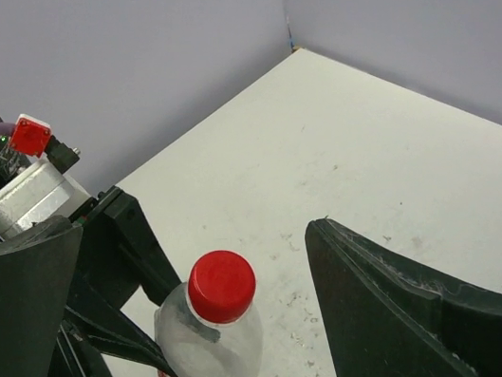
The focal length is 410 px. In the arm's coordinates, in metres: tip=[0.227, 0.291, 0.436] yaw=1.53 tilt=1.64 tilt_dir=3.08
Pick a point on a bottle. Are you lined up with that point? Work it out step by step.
Bottle: at (206, 339)
Going straight down, the gripper lands at: (230, 296)
Error right in the image: about -0.026 m
Error up in the image: about 0.003 m
Image right, in the arm's axes = (cos(yaw), sin(yaw)) = (cos(1.53), sin(1.53)) = (0.041, 0.999)
Image up, in the arm's axes = (-sin(yaw), cos(yaw)) = (-0.999, 0.041)
Move = error right * image right + error up * image up = -0.026 * (0.041, 0.999) + 0.003 * (-0.999, 0.041) = (-0.004, -0.026) m
Goal = tip + move = (0.227, 0.291) + (-0.004, -0.026) = (0.223, 0.265) m
Distance to move = sqrt((-0.004)^2 + (-0.026)^2) = 0.026 m
Lined up (within 0.02 m)? 0.026 >= 0.02, so no
